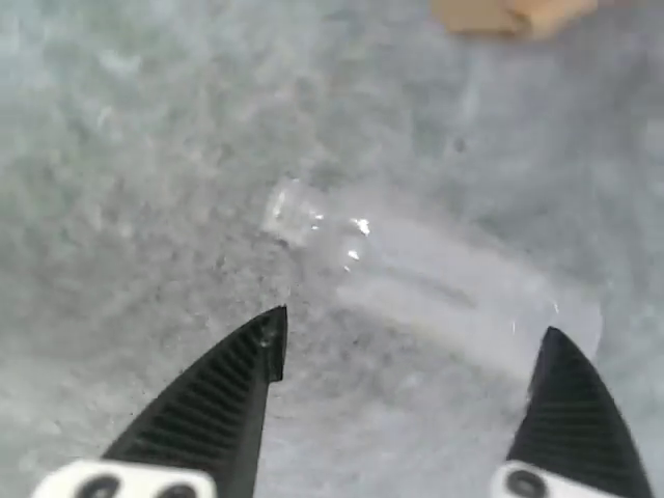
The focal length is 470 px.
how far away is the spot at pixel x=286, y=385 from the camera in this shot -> 19.0 cm.
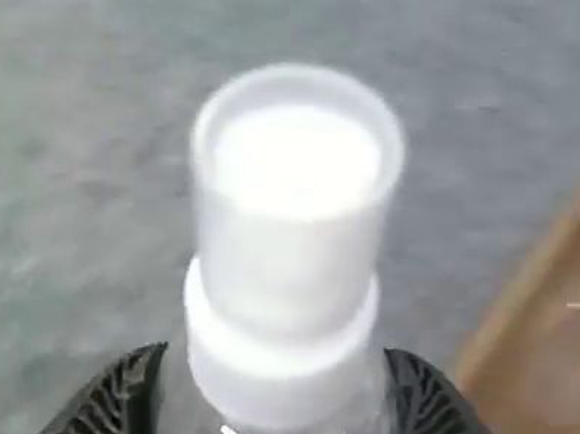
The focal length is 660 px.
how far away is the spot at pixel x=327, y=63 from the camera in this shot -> 38.8 cm.
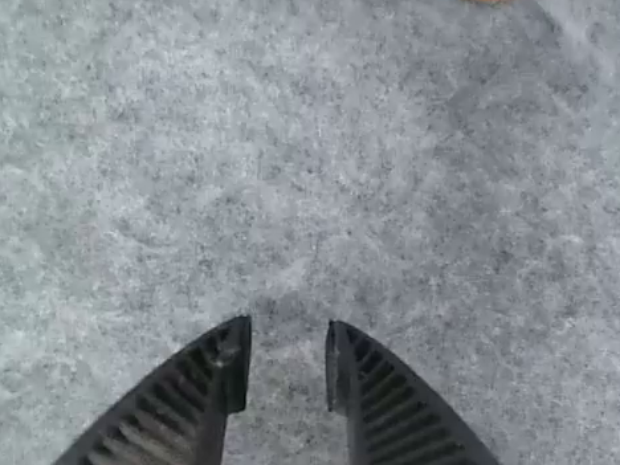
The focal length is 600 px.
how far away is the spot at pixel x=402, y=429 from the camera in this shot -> 9.8 cm.
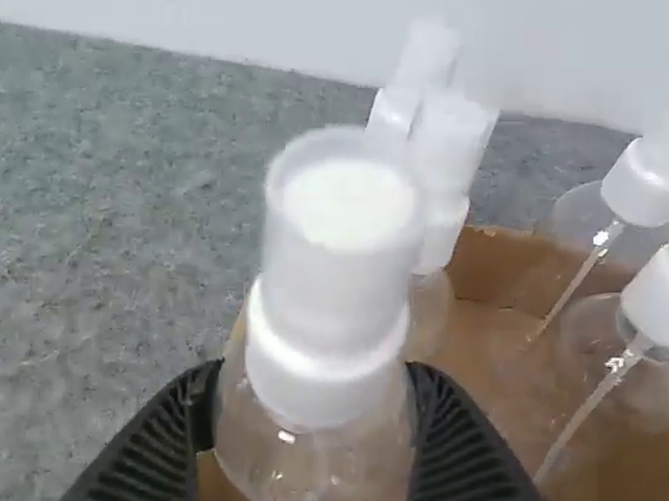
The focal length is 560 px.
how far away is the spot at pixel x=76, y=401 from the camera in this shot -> 24.7 cm.
